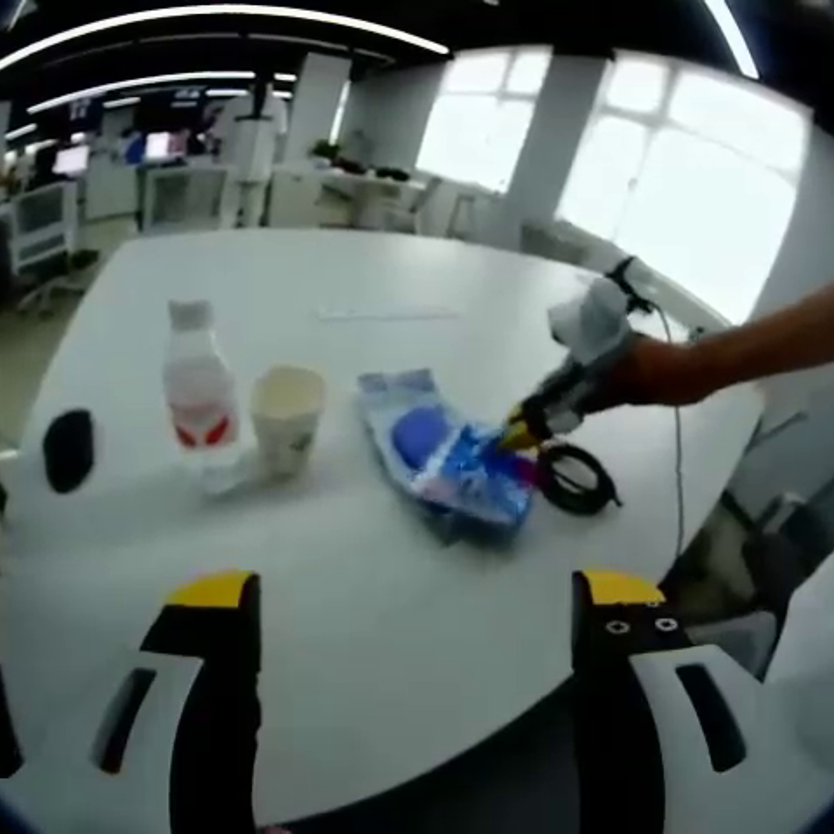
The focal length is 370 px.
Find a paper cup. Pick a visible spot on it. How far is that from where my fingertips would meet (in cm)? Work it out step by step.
Where the fingertips would meet: pixel (409, 558), depth ≈ 12.4 cm
Paper cup: pixel (287, 407), depth ≈ 29.9 cm
Forward = object depth - fingertip depth = 29.9 - 12.4 = 17.5 cm
Right of the fingertips ≈ -10.6 cm
Down from the fingertips ≈ -5.8 cm
Straight-line distance = sqrt(forward^2 + right^2 + down^2) = sqrt(17.5^2 + (-10.6)^2 + (-5.8)^2) = 21.3 cm
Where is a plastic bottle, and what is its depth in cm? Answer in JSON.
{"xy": [202, 400], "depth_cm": 22.2}
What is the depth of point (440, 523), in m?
0.331
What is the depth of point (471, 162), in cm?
330.8
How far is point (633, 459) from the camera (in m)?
0.493
